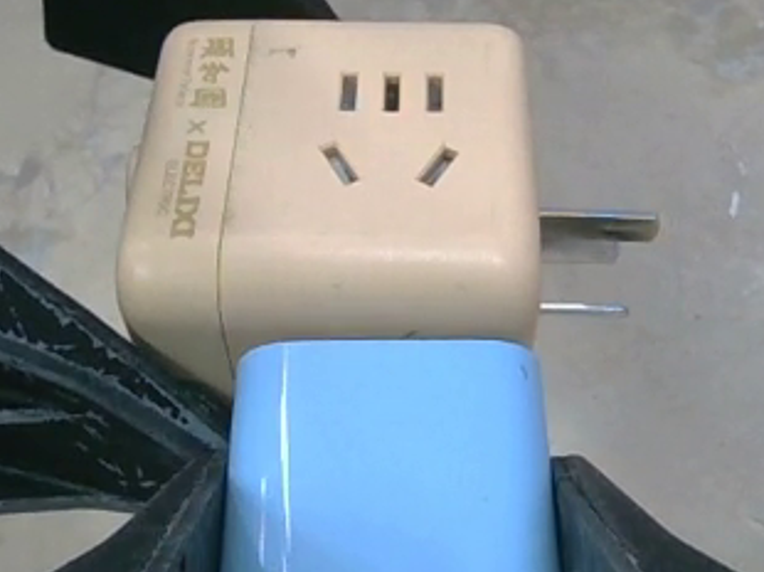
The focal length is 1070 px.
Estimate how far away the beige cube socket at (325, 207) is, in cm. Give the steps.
Physical size ~ 5.5 cm
Opposite edges: (129, 207), (536, 207)
Size in the image = 536 - 129 = 407 px
Distance from the camera = focal length * physical size / size in the image = 1070 * 5.5 / 407 = 14.5 cm
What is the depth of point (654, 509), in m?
0.309
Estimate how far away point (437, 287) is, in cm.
14.0
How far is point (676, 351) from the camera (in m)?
0.330
